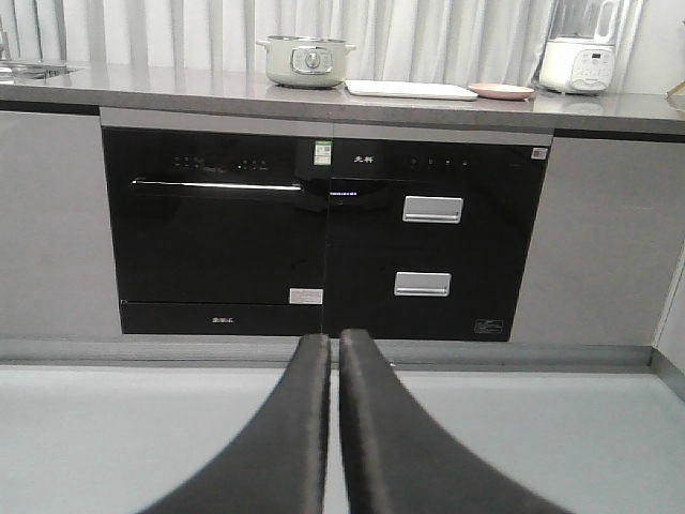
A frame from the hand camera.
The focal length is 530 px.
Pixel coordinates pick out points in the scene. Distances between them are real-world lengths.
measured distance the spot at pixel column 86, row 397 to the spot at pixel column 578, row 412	140cm
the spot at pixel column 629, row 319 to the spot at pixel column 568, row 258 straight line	32cm
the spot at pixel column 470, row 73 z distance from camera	195cm
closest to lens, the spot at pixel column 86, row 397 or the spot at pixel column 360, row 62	the spot at pixel column 86, row 397
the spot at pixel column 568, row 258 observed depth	157cm
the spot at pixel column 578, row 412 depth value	154cm
